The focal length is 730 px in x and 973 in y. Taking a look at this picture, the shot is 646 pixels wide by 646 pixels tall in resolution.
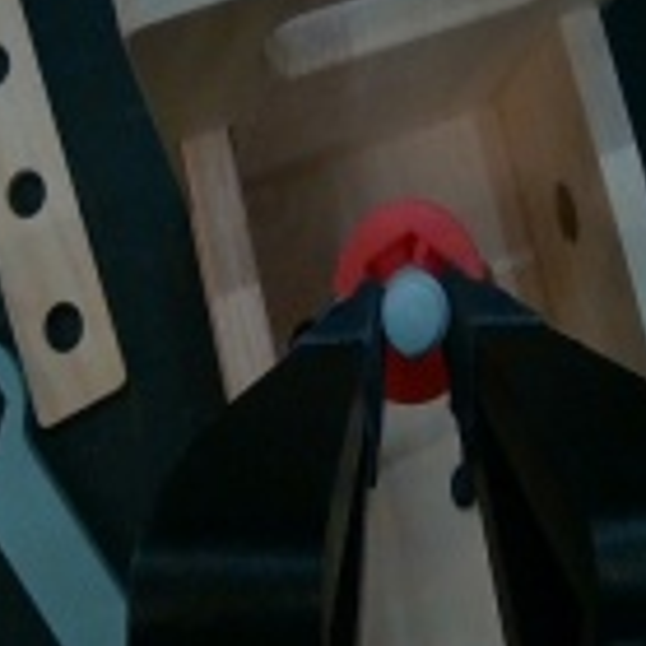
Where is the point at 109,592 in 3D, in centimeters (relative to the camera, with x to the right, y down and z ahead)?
(-6.5, 6.1, 23.5)

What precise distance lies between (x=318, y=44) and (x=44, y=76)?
12.4cm

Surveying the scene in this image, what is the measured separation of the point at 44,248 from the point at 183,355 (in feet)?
0.17

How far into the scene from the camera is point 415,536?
24.3 centimetres

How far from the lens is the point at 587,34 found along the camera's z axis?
0.625ft

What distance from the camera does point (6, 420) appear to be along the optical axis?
237mm

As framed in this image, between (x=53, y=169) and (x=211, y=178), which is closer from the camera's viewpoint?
(x=211, y=178)

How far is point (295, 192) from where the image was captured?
244mm

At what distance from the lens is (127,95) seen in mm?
253

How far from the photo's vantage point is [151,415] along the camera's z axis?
9.64 inches

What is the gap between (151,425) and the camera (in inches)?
9.64

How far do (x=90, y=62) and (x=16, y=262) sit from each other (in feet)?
0.18

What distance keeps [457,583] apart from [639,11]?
0.563 feet

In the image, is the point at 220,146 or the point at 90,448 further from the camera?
the point at 90,448

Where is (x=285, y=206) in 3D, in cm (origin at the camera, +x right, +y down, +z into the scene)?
(-1.2, -2.9, 24.3)

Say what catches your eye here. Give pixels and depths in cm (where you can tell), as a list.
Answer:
- holed wooden bar (6, 99): 24.9 cm
- tool box (295, 25)
- red screw (402, 276)

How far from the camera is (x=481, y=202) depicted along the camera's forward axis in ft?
0.81
